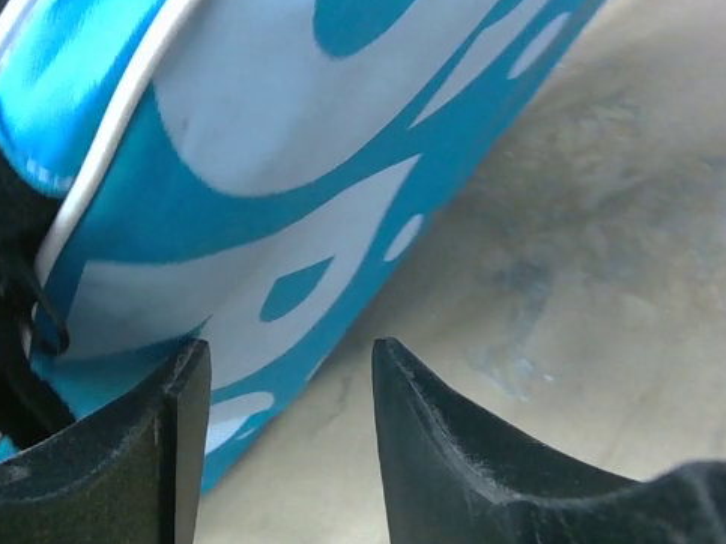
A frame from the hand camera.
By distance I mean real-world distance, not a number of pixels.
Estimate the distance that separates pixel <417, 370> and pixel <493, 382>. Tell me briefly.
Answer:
Roughly 17.1 cm in a straight line.
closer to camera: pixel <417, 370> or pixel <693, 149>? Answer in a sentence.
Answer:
That's pixel <417, 370>.
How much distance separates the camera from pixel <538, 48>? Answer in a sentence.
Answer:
It's 17.9 cm away.
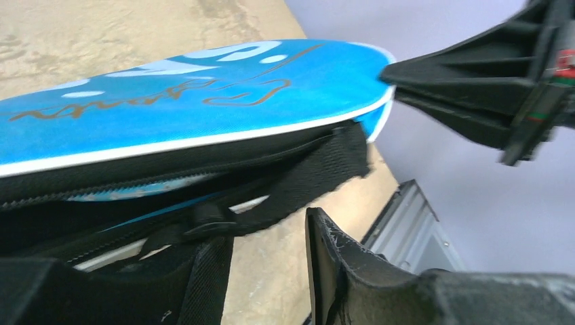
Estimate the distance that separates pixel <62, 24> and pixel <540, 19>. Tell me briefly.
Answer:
Roughly 39.1 cm in a straight line.
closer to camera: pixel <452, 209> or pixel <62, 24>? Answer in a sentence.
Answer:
That's pixel <62, 24>.
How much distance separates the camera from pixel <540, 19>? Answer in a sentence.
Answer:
It's 17.9 cm away.
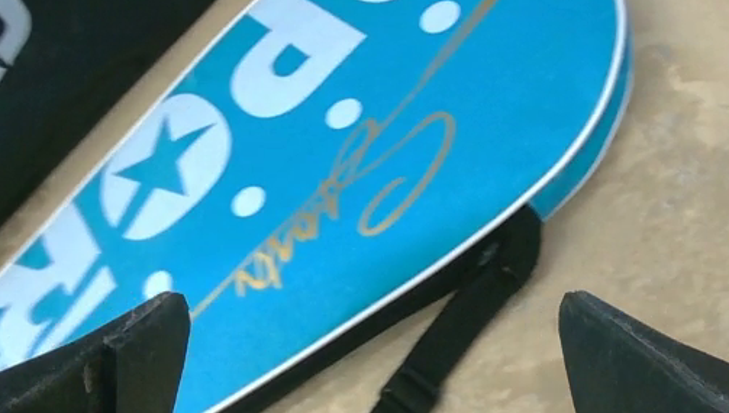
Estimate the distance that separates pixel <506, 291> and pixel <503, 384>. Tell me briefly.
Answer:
Roughly 4.0 cm in a straight line.
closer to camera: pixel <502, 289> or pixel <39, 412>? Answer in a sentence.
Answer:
That's pixel <39, 412>.
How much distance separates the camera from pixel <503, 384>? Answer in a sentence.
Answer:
It's 26.9 cm away.
